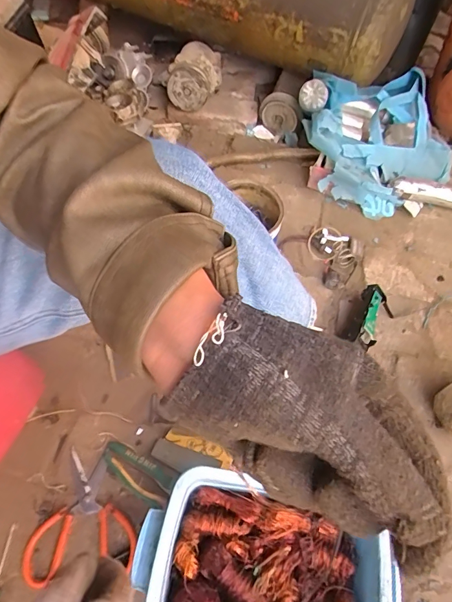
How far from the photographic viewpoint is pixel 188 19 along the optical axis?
0.922 m

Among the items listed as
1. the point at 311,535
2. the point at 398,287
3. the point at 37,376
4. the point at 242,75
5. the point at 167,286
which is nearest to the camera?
the point at 167,286

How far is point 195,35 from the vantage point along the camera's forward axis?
999 millimetres

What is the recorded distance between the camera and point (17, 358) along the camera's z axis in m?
0.567

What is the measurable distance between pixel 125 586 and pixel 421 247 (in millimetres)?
822

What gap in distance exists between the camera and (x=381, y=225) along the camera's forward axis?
894mm

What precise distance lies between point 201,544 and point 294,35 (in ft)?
3.139

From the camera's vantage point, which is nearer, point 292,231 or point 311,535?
point 311,535

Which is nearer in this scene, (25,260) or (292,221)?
(25,260)

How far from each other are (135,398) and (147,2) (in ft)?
2.920

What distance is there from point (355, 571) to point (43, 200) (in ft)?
1.767

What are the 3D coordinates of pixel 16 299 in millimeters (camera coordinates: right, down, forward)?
(-182, -2, 351)

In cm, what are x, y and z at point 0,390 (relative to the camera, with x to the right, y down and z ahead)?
(-30.3, 12.0, 54.8)

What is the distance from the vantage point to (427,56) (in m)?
1.213

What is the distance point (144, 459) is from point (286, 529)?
0.252m

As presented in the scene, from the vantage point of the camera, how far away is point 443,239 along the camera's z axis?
0.887 m

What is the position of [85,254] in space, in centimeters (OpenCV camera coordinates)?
(-7.0, -2.3, 20.0)

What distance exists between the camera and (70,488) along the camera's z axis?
625mm

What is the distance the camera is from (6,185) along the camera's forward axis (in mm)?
254

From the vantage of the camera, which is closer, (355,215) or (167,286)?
(167,286)

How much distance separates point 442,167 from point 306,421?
0.970 meters

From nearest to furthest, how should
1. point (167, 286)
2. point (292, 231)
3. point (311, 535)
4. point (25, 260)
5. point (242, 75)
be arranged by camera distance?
point (167, 286) → point (25, 260) → point (311, 535) → point (292, 231) → point (242, 75)

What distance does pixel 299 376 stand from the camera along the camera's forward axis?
15.3cm
